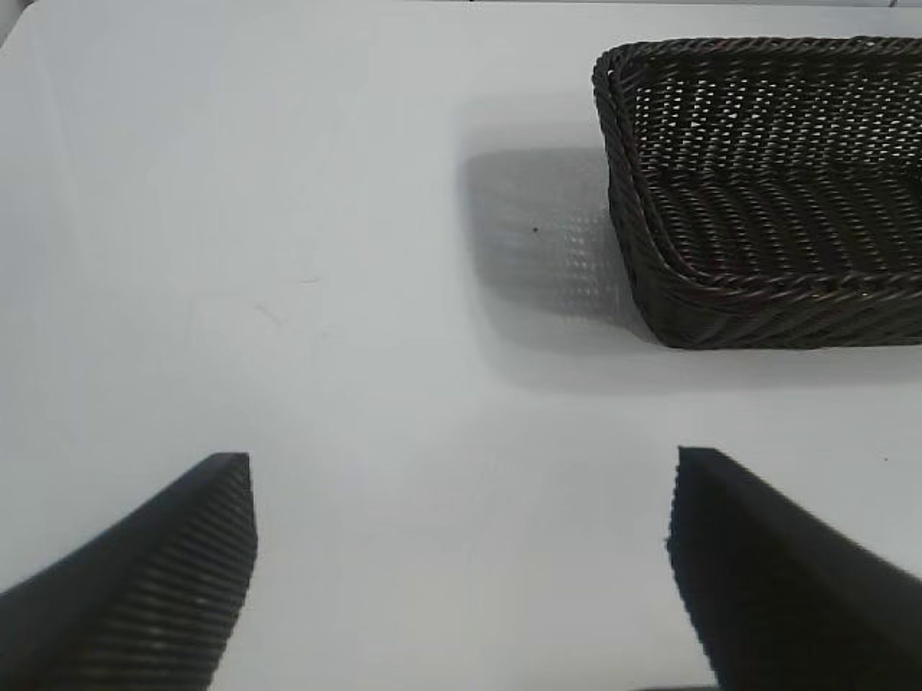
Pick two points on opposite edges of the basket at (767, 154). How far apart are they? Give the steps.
True size ≈ 18.3 cm
Opposite edges: (757, 39), (757, 346)
Apparent size = 346 - 39 = 307 px
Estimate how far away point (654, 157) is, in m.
0.50
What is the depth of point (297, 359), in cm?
42.0
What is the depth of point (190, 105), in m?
0.55
